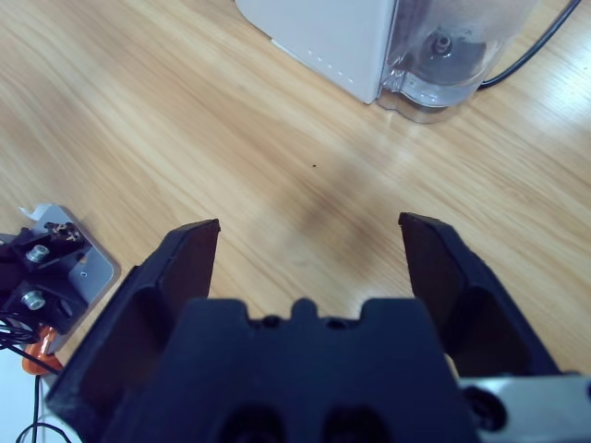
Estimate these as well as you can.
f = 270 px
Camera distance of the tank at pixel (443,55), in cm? 17.3 cm
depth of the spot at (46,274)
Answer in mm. 245 mm
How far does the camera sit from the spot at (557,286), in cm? 21.1 cm
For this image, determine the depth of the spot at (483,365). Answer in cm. 7.1 cm
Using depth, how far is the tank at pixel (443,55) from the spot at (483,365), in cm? 18.5 cm
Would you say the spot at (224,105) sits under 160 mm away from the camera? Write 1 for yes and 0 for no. 0
